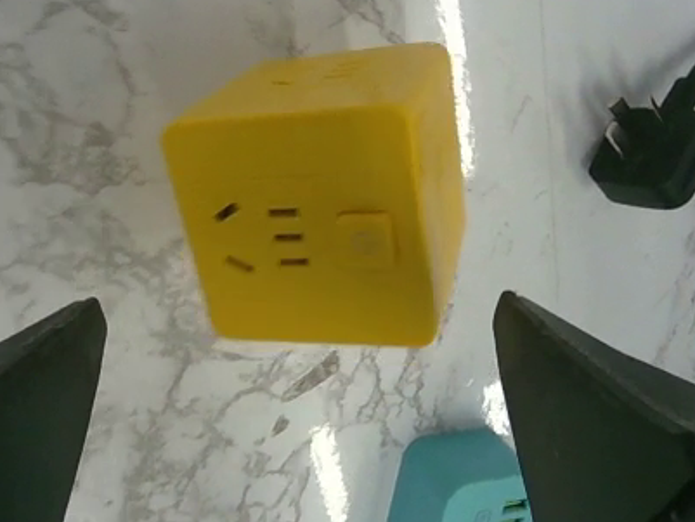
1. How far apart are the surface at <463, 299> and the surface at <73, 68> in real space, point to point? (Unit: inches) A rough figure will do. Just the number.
7
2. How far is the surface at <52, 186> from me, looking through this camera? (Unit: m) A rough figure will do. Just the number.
0.18
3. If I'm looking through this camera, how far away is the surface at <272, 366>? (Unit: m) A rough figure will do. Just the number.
0.24
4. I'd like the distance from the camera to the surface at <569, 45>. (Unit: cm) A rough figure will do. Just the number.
25
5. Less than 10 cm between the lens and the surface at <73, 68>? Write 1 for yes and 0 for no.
0
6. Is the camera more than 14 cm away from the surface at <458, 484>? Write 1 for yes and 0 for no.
1
